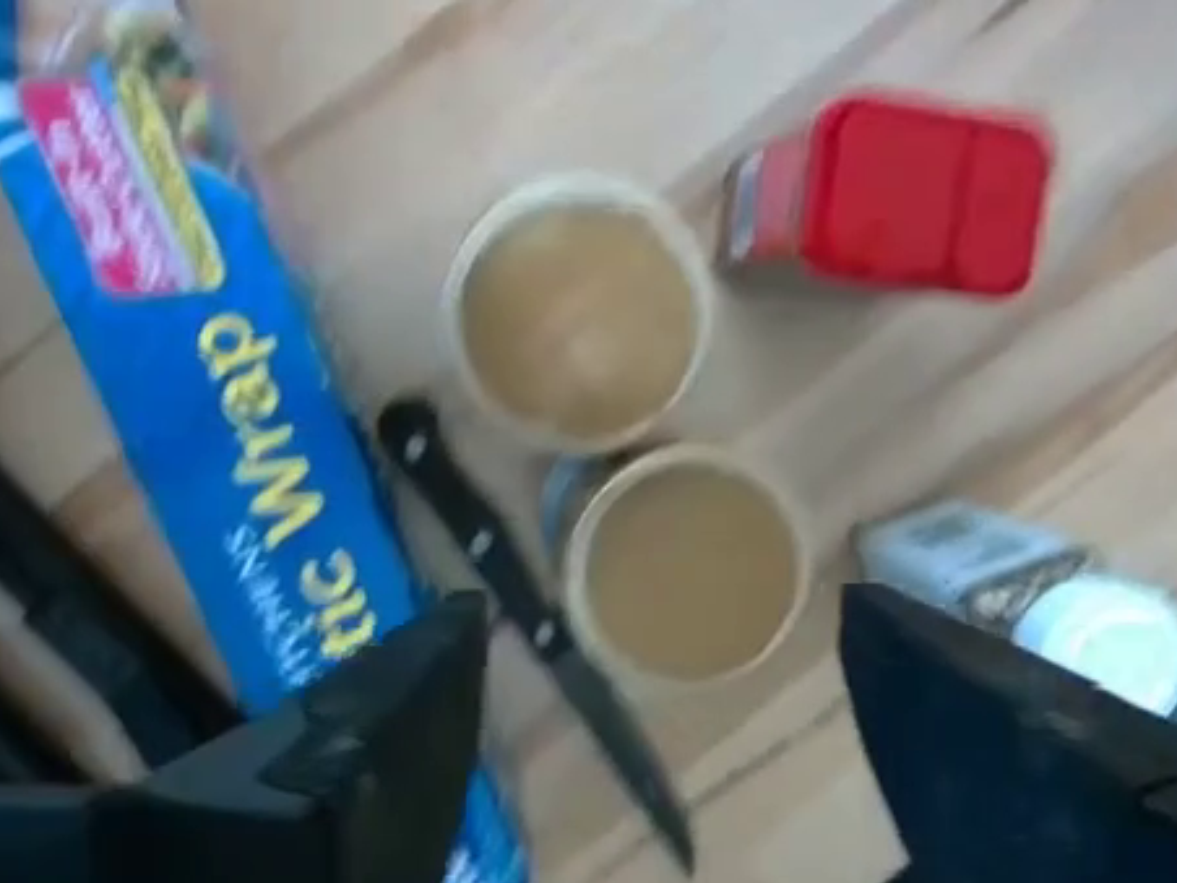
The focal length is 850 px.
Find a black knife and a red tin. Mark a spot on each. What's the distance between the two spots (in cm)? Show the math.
Black knife: at (527, 618), depth ≈ 30.2 cm
Red tin: at (897, 194), depth ≈ 21.6 cm
Difference across the image ≈ 15.9 cm
Depth difference = 30.2 - 21.6 = 8.6 cm
Straight-line distance = sqrt(difference across the image^2 + depth difference^2) = sqrt(15.9^2 + 8.6^2) = 18.1 cm
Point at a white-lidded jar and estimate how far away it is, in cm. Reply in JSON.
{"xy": [1053, 621], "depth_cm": 22.0}
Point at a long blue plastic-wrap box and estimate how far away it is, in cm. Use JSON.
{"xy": [207, 392], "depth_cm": 22.4}
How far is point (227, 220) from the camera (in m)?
0.218
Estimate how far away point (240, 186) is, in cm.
21.8
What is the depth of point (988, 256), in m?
0.222
